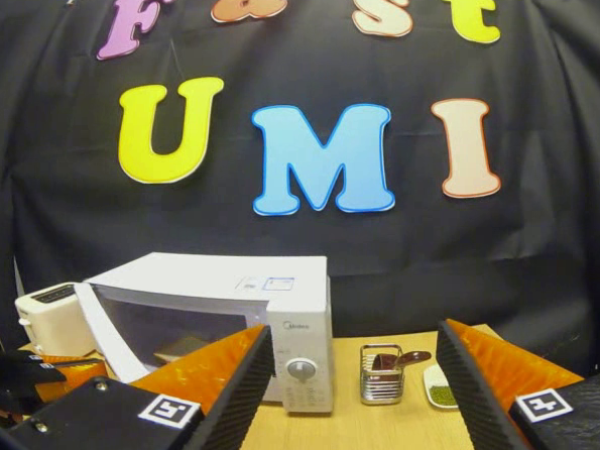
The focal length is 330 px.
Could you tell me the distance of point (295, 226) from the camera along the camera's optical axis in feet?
2.577

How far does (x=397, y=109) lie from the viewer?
74.5cm

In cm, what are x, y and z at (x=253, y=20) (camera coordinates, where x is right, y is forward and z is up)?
(-16.2, 76.0, 66.0)

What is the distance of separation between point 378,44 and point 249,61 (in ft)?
1.182

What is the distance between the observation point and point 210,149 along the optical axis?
78.8 centimetres

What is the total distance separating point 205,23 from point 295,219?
2.361 feet

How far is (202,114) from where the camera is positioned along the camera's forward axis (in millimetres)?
780

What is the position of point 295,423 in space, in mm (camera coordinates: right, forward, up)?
(-22, 435, -365)

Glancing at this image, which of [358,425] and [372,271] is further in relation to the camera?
[372,271]

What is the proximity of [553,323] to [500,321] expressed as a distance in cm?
17.9

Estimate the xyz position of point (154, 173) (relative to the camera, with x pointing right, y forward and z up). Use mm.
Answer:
(-393, 798, 146)

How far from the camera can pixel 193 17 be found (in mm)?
770

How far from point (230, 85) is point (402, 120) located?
18.44 inches

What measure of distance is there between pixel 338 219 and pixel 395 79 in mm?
445

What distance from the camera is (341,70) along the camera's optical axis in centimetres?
75.1

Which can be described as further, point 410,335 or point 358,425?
point 410,335

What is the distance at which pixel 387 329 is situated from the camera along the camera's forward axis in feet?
2.536

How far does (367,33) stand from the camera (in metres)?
0.739

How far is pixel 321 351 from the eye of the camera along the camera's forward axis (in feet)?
1.378

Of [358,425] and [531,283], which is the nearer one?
[358,425]

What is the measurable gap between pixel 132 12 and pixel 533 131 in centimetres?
136.1
